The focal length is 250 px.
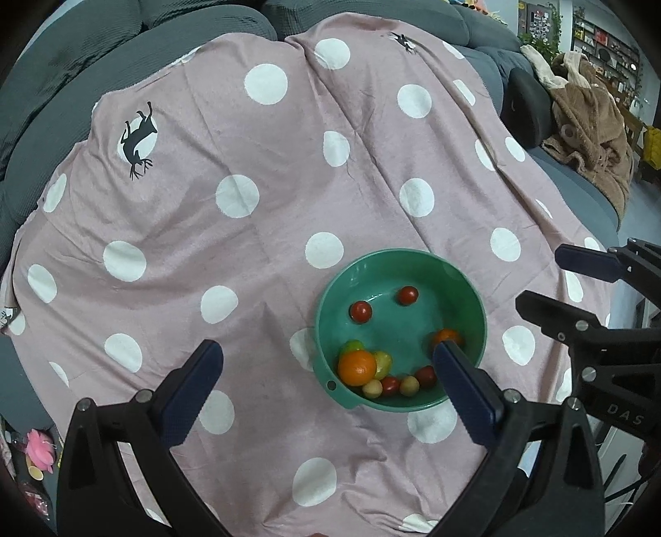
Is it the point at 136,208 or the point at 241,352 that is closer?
the point at 136,208

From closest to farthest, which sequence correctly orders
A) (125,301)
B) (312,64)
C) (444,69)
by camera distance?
(125,301), (312,64), (444,69)

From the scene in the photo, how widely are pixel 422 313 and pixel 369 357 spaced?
0.118 meters

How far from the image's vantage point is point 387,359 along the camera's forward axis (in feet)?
0.961

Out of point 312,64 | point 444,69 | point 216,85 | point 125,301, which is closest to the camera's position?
point 216,85

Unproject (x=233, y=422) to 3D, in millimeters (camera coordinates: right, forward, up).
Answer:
(-139, 294, -216)

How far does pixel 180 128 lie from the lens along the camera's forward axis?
25.2 centimetres

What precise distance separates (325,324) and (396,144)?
328 mm

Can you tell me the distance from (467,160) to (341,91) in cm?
25.8

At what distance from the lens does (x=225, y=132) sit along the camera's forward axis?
0.927 ft

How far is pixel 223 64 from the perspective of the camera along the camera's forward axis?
245 mm

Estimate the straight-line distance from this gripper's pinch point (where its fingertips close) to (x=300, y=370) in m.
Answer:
0.201

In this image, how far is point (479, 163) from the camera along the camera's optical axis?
0.389 metres

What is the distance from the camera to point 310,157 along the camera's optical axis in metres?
0.388

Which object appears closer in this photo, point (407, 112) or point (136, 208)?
point (136, 208)

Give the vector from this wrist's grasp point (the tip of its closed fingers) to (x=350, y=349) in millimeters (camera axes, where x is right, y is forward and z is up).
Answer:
(24, 175, -64)

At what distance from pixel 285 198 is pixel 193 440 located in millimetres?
415

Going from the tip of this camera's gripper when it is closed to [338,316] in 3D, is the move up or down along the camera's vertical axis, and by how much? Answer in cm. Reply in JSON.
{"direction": "down", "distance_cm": 2.7}

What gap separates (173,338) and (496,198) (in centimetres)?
61.7

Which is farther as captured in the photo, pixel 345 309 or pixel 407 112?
pixel 407 112

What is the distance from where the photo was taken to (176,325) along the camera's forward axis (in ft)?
1.131

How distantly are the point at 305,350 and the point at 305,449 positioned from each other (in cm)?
13.4

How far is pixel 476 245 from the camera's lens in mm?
395

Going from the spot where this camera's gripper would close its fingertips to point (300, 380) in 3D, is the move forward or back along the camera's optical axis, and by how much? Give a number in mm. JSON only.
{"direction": "forward", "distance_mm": 172}

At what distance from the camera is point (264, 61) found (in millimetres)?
263

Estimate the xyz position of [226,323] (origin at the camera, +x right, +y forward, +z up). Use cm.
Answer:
(-15.8, 35.3, -8.0)

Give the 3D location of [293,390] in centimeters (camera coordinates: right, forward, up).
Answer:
(-5.1, 30.9, -16.0)
